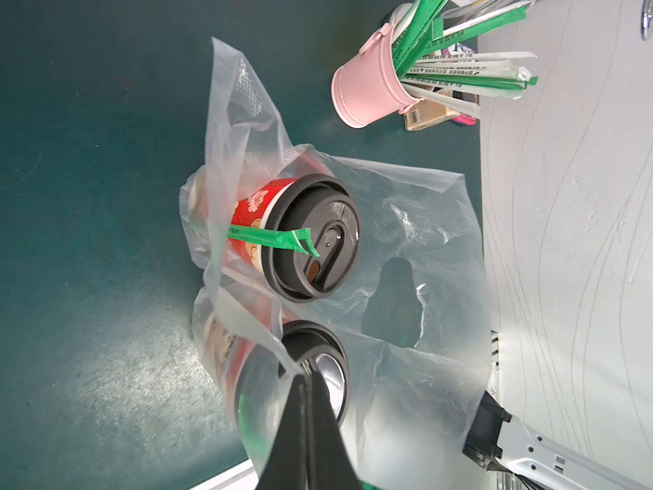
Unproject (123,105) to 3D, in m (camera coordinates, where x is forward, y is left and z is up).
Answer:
(0.253, 0.202, 0.129)

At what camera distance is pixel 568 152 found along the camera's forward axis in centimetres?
58.1

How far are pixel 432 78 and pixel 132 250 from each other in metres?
0.39

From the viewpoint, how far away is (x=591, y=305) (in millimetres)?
574

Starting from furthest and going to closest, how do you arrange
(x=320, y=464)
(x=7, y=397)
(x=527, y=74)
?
1. (x=527, y=74)
2. (x=7, y=397)
3. (x=320, y=464)

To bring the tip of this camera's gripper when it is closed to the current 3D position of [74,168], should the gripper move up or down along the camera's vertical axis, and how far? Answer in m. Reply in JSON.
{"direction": "up", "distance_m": 0.115}

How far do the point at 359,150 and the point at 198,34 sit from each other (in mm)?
257

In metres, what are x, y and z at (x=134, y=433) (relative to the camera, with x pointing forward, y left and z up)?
(0.269, 0.197, -0.180)

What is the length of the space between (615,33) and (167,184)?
2.542 feet

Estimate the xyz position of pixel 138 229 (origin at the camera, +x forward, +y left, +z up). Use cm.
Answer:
(26.6, 19.3, 1.5)

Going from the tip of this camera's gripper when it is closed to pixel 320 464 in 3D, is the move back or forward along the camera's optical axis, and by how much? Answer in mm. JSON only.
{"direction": "back", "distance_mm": 34}

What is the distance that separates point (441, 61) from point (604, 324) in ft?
1.85

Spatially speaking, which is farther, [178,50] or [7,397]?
[178,50]

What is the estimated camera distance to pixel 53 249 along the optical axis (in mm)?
227

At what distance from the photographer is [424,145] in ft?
1.77

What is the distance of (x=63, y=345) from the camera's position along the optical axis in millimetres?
234

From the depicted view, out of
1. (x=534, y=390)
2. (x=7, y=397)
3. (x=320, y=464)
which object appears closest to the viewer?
(x=320, y=464)

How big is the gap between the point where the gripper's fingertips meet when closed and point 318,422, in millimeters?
24

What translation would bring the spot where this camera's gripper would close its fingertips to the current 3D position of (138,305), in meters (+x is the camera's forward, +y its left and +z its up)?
(0.172, 0.186, -0.010)

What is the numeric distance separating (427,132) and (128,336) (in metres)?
0.56

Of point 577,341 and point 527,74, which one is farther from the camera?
point 577,341

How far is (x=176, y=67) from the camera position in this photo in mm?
280

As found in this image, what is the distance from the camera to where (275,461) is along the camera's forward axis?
0.06m

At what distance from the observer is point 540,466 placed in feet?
1.27

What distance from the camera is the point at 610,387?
1.854 ft

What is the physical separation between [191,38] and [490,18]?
1.144 feet

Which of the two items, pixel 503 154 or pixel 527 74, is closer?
pixel 527 74
